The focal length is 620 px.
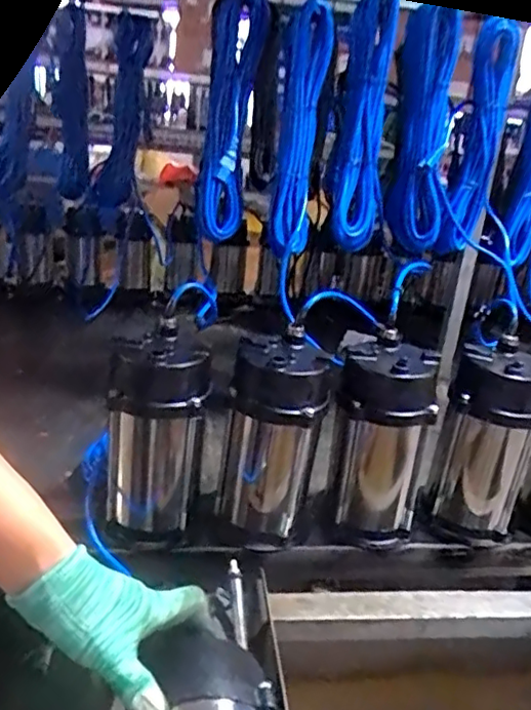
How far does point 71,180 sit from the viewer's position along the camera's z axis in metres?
1.254

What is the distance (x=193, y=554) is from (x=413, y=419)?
320mm

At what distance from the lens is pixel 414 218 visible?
103.8 centimetres

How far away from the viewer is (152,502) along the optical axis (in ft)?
2.576

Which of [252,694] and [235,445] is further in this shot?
[235,445]

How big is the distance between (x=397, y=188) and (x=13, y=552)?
0.845 metres

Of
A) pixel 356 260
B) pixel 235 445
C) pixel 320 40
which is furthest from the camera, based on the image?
pixel 356 260

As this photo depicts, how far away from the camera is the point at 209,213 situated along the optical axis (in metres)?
0.973

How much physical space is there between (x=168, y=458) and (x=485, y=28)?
76.8 centimetres

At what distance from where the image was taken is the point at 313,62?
0.883 meters

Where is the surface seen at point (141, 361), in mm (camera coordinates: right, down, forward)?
(-137, 7, 691)

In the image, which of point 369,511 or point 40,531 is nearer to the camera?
point 40,531

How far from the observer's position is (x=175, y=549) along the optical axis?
776 millimetres

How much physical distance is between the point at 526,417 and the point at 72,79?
3.316ft

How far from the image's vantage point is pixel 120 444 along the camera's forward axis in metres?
0.755

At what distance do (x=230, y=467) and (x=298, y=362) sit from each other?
0.544 ft

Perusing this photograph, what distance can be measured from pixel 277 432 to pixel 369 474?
173 mm

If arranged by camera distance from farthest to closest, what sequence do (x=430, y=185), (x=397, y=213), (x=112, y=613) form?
(x=397, y=213), (x=430, y=185), (x=112, y=613)

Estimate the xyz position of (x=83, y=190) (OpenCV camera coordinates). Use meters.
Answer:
(-0.365, -0.330, 1.255)

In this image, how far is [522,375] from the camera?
2.509 feet

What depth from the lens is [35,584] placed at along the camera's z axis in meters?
0.442

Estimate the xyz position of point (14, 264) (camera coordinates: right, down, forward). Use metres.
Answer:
(-0.628, -0.227, 1.563)
